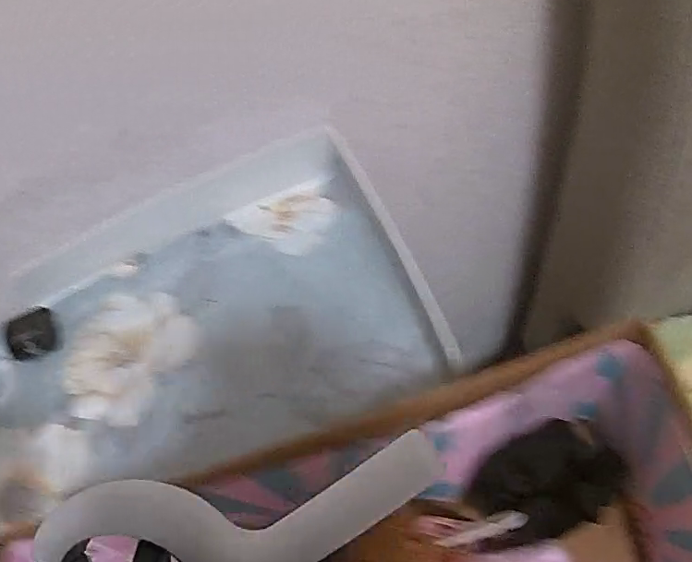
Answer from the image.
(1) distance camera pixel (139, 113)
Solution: Roughly 307 mm
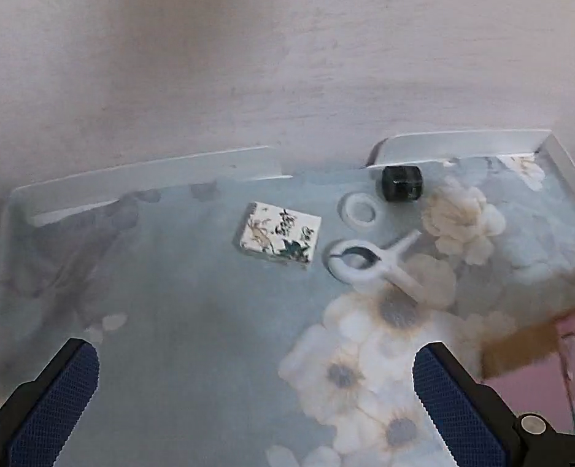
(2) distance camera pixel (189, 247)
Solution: Roughly 304 mm
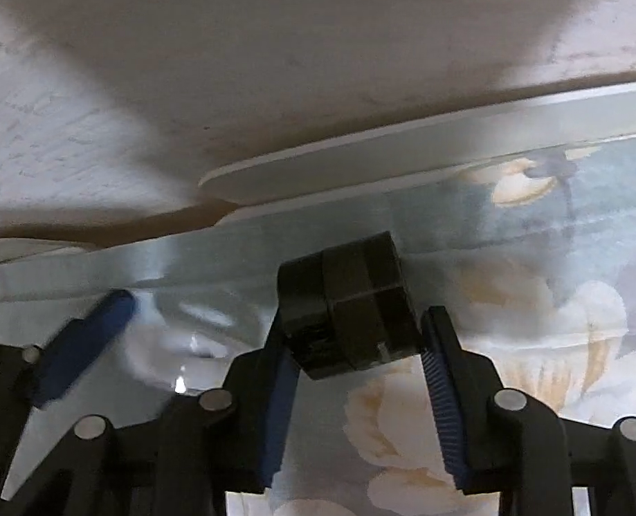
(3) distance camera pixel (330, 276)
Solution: Roughly 105 mm
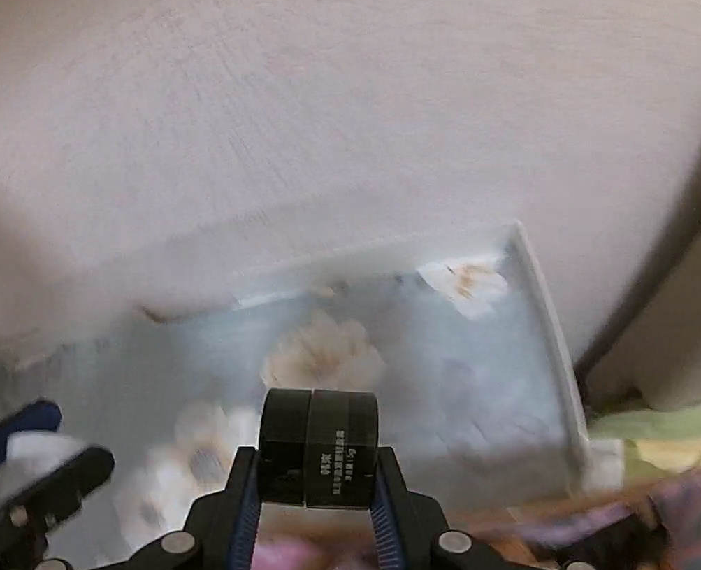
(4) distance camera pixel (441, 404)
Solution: Roughly 274 mm
